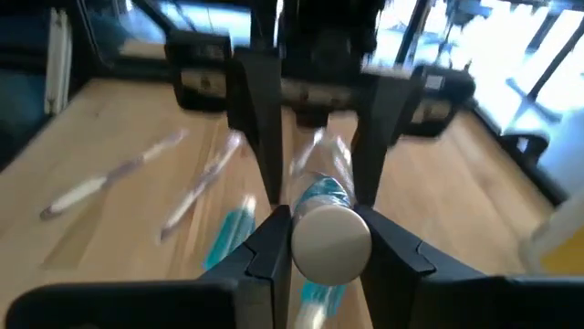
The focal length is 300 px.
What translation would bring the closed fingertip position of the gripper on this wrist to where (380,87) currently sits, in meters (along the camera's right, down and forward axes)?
(0.033, -0.059, 0.046)

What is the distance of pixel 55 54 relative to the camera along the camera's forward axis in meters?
0.430

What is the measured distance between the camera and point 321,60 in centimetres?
17.1

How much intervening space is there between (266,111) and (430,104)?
0.105 metres

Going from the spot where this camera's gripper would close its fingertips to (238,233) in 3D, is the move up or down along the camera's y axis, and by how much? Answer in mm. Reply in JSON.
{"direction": "down", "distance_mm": 54}

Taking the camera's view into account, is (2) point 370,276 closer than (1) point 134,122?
Yes

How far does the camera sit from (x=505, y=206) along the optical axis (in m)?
0.407

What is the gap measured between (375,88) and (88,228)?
1.037 ft

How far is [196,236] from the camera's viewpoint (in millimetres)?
312

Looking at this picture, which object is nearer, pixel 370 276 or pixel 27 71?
pixel 370 276

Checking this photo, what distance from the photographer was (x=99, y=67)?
0.491 metres

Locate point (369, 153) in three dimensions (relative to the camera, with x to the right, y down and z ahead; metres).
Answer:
(0.033, -0.005, 0.139)

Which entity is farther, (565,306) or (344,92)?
(344,92)

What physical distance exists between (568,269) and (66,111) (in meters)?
0.661

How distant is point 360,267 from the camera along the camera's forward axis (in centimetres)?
8.0

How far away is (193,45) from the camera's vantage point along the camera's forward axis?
155 millimetres

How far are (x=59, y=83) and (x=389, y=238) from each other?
0.539 metres

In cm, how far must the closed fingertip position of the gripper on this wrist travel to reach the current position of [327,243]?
3.1

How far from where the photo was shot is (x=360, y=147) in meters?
0.142

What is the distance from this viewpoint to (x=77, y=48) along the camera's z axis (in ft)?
1.516

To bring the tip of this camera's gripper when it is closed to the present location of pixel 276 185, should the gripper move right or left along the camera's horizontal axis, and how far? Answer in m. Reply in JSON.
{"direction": "left", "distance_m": 0.020}

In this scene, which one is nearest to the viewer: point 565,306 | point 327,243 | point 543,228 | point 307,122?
point 565,306

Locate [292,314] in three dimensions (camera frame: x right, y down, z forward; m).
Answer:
(-0.005, 0.138, 0.268)

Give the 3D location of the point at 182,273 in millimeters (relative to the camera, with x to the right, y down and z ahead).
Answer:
(-111, 105, 281)

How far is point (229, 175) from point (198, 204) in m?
0.059

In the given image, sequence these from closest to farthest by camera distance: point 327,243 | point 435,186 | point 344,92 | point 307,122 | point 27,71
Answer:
point 327,243 < point 344,92 < point 307,122 < point 435,186 < point 27,71

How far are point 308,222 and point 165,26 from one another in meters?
0.495
